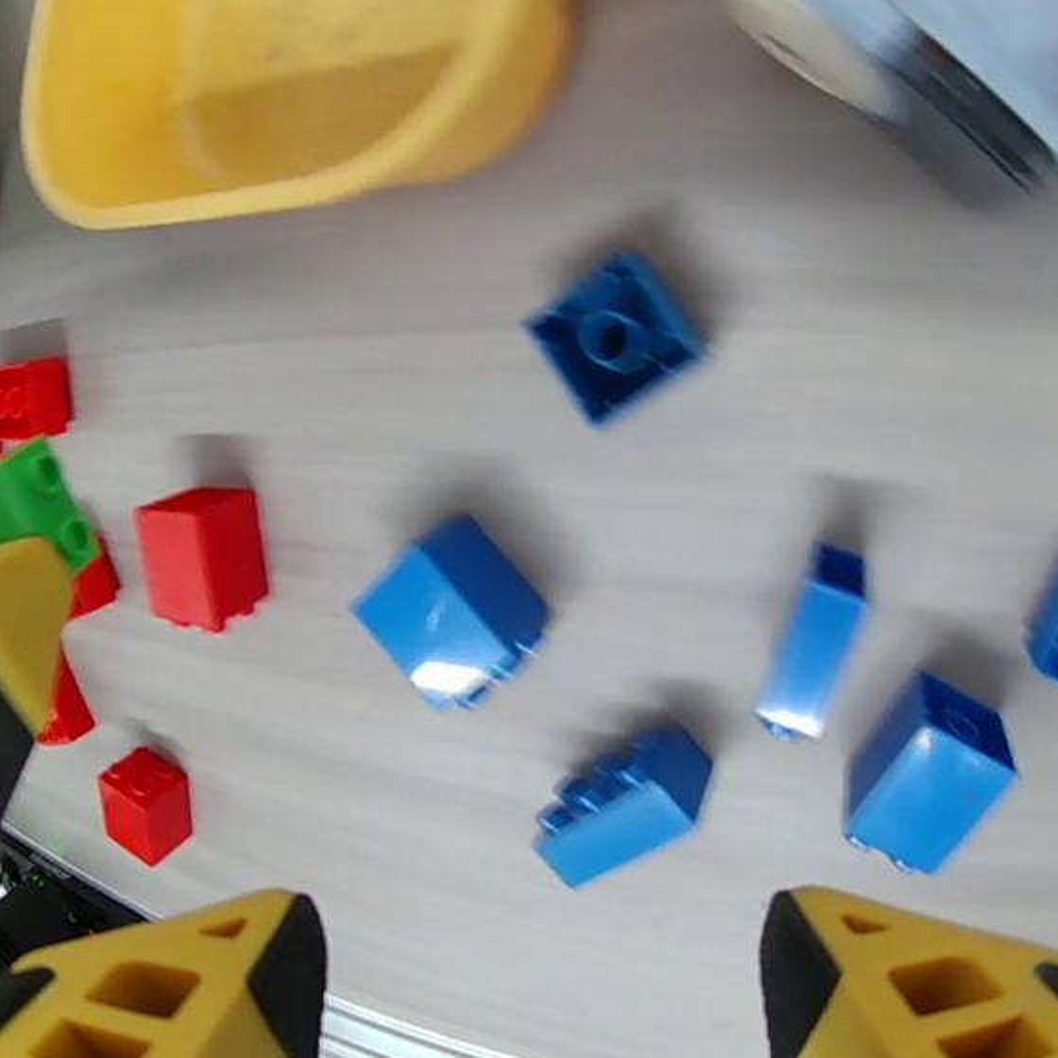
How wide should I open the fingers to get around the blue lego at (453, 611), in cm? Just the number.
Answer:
4
